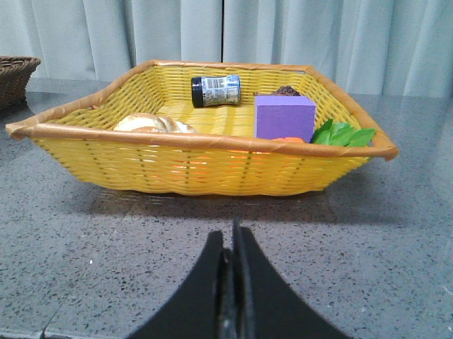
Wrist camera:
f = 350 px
The physical length of the small bottle at (211, 91) comes to roughly eight centimetres.
The small bottle at (211, 91) is approximately four centimetres in width.
Weighing the yellow basket at (219, 160) against the small bottle at (211, 91) for camera distance, the nearer is the yellow basket.
From where the picture was taken, the purple block at (282, 116) is about thirty-six centimetres away.
The purple block at (282, 116) lies at a distance from the small bottle at (211, 91) of about twenty-two centimetres.
